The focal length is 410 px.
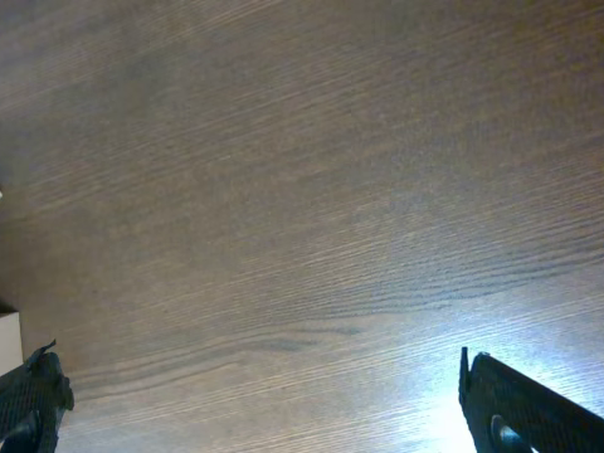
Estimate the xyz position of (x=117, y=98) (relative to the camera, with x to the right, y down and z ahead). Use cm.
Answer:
(-15.9, -11.0, 33.7)

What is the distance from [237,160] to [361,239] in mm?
121

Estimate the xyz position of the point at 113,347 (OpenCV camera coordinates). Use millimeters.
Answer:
(-166, 107, 346)

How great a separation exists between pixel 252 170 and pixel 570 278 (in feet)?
0.860

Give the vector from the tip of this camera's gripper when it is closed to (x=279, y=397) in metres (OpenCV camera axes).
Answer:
(-0.010, 0.109, 0.248)

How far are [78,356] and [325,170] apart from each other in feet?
0.890

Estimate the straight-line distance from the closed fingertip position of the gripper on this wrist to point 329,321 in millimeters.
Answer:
249

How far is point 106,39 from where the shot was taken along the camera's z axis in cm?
33.6

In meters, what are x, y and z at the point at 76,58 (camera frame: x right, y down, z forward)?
(-0.197, -0.147, 0.337)

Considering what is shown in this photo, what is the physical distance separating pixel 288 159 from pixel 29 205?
23.5cm

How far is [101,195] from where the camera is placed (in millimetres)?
341

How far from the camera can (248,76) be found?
0.333 meters

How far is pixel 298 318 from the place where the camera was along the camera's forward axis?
339 millimetres

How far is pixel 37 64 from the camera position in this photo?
1.111ft

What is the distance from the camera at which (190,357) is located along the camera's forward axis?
0.344 m

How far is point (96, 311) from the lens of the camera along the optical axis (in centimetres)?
34.5

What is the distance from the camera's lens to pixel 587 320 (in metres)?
0.331

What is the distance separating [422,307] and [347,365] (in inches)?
3.00

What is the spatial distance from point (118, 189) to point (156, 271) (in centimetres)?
7.8

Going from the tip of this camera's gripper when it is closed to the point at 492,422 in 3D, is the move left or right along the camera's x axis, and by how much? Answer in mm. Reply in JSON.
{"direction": "right", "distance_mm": 47}

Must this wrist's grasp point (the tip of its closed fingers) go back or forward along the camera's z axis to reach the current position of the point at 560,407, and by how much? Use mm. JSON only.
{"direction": "back", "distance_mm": 23}

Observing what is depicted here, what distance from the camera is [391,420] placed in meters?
0.340
